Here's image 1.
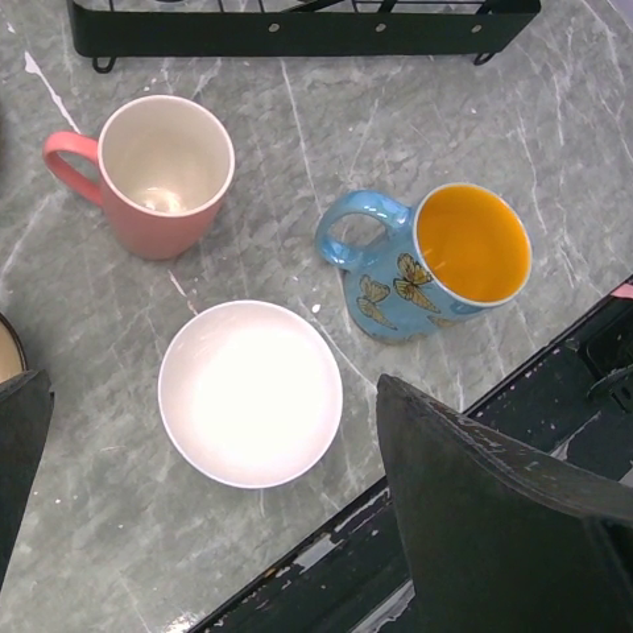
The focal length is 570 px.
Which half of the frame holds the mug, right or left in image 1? Right
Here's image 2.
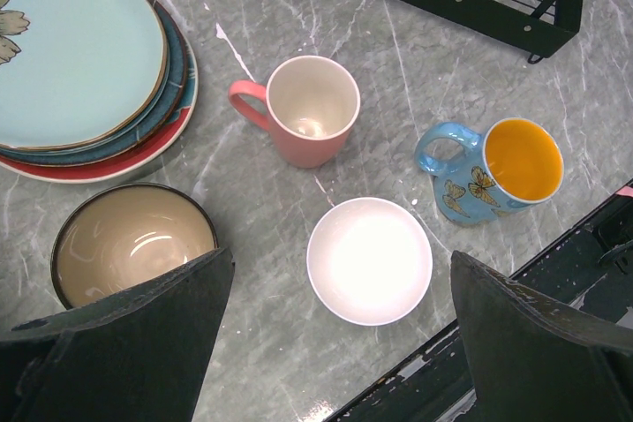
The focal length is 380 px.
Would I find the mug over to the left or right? Right
